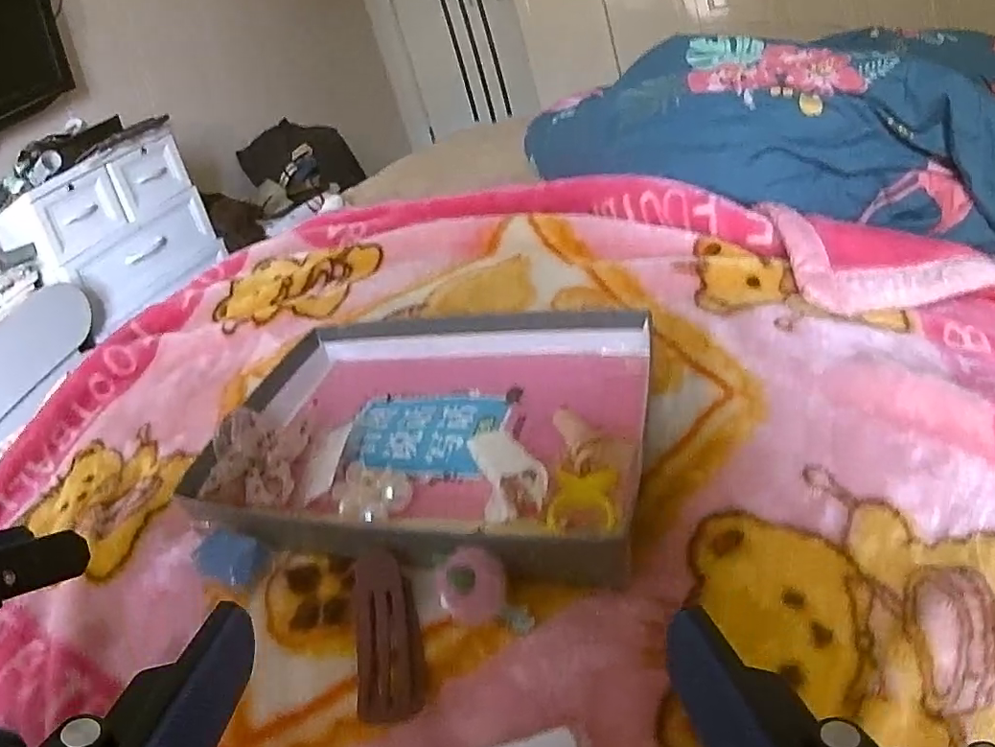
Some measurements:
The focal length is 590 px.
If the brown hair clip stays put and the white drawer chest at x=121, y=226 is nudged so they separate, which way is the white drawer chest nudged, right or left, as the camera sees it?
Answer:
left
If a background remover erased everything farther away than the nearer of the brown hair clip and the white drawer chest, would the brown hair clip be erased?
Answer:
no
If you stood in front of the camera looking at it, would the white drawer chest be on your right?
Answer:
yes
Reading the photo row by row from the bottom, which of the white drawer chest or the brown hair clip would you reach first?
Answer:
the brown hair clip
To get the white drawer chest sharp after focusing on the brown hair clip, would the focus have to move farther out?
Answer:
yes
